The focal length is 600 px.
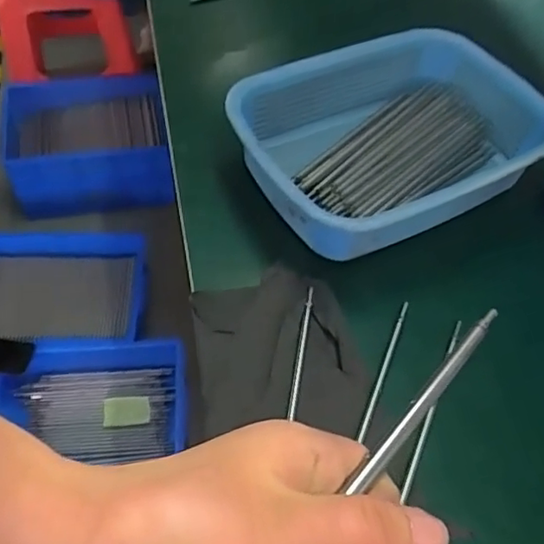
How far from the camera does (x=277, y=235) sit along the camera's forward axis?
68.6 cm

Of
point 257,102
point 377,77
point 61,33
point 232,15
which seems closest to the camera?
point 257,102

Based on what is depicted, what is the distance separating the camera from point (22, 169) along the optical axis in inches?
54.58

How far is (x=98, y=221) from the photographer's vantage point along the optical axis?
1501 mm

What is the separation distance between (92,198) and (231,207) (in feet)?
2.945

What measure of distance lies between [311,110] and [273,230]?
0.504ft

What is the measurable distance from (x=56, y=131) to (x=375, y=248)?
4.096ft

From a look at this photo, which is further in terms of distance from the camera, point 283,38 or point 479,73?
point 283,38

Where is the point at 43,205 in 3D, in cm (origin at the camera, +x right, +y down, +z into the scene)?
(-56.4, -16.5, 149.3)

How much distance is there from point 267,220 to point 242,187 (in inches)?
1.93

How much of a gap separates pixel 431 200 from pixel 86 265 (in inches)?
41.84

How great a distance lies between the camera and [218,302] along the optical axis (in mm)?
585

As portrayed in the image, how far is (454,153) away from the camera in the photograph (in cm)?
69.2

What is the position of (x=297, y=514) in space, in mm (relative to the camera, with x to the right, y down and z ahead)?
(6, 62, 153)

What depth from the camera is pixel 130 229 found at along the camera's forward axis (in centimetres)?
144.8

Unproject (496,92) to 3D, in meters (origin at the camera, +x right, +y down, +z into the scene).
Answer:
(0.267, -0.214, 0.710)

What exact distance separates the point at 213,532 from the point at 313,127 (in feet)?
2.079

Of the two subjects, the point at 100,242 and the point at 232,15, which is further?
the point at 100,242

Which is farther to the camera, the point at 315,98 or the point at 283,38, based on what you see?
the point at 283,38

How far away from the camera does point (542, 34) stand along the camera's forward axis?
1.001m

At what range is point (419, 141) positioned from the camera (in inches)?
27.03

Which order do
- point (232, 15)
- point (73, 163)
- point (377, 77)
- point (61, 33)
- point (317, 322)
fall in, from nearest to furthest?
point (317, 322) < point (377, 77) < point (232, 15) < point (73, 163) < point (61, 33)

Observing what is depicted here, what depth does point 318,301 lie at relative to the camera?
58.9cm
